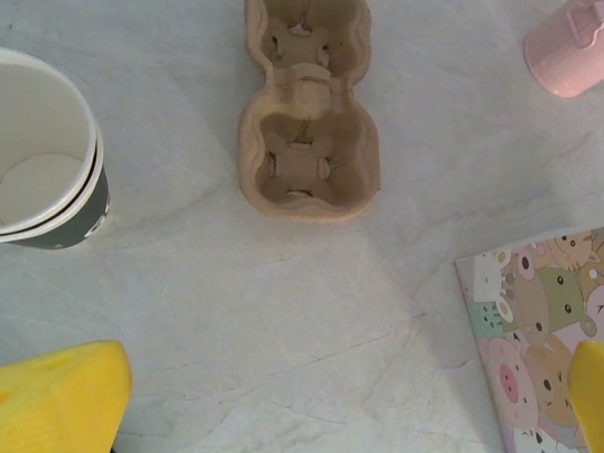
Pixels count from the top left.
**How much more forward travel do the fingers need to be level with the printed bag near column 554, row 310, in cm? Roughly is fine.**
15 centimetres

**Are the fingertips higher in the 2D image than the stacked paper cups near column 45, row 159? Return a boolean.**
False

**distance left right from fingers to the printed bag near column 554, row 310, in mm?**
Right by 134 millimetres

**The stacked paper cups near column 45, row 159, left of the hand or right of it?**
Left

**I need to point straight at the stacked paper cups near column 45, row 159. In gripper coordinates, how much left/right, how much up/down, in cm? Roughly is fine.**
Left by 20 centimetres, down by 3 centimetres

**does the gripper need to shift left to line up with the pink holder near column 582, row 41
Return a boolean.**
False

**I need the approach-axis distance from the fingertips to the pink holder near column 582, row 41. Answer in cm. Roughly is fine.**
37 centimetres

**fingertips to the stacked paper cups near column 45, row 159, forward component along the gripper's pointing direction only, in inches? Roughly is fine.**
8 inches

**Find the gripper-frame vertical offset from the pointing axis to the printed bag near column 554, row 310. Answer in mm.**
Down by 116 millimetres

